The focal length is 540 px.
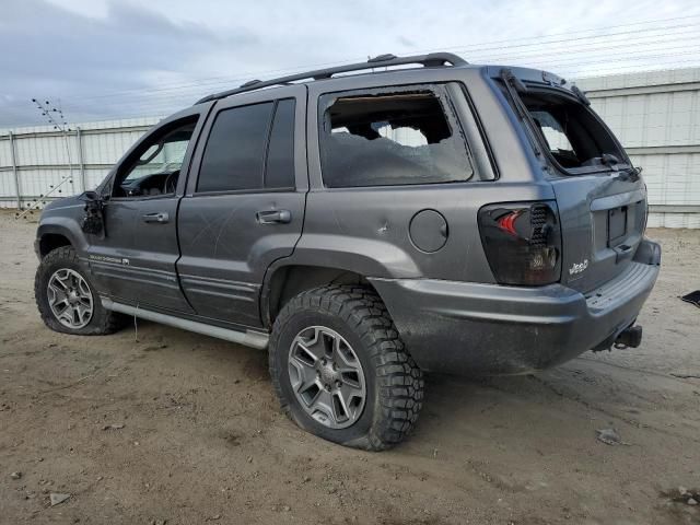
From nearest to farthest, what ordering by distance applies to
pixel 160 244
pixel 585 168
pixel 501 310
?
1. pixel 501 310
2. pixel 585 168
3. pixel 160 244

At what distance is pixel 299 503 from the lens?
241 cm

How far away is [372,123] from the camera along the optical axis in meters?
2.90

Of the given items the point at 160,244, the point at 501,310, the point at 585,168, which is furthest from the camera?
the point at 160,244

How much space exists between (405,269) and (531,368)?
2.30 ft

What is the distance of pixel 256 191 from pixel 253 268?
444mm

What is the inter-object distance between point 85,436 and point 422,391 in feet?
6.11

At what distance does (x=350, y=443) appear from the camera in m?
2.82

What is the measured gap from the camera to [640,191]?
3268 mm

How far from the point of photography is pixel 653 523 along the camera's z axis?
2266mm

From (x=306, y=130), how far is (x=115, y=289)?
220 cm

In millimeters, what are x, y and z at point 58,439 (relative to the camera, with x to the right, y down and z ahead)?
(-1592, 965, 2936)

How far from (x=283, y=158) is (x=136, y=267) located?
1.56m

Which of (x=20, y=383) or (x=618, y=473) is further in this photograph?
(x=20, y=383)

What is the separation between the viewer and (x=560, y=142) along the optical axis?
3.35 meters

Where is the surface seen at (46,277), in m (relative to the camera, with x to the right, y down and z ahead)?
(-2.67, 0.13, 4.72)

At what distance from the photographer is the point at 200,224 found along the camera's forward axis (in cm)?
336

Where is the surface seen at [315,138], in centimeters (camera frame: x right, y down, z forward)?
(-19, -68, 293)

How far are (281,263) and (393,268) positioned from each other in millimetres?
727

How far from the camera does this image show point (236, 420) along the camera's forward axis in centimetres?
318

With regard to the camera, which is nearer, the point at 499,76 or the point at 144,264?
the point at 499,76

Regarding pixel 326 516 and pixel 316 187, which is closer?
pixel 326 516

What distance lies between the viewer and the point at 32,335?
4.68 m
